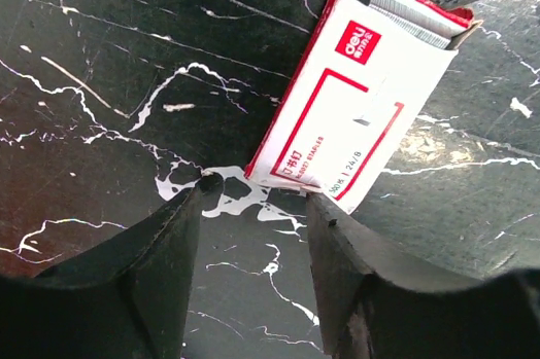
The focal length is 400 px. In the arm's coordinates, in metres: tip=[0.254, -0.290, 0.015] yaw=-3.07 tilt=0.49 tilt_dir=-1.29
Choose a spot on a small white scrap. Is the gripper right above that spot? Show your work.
Small white scrap: at (515, 105)
Where the gripper would land: (253, 191)
Offset right in the picture ≈ 0.086 m
Offset up in the picture ≈ 0.039 m
Picture right, in the arm's axes = (cos(yaw), sin(yaw)) = (cos(-3.07), sin(-3.07)) = (-0.997, -0.072)
Picture up, in the arm's axes = (-sin(yaw), cos(yaw)) = (0.072, -0.997)
Move = offset right × picture right + offset up × picture up = 0.086 × (-0.997, -0.072) + 0.039 × (0.072, -0.997) = (-0.083, -0.045) m
New position = tip + move = (0.254, -0.290) + (-0.083, -0.045) = (0.171, -0.335) m
Length of the move = √((-0.083)² + (-0.045)²) = 0.094 m
Lined up (within 0.02 m)? 0.094 ≥ 0.02, so no
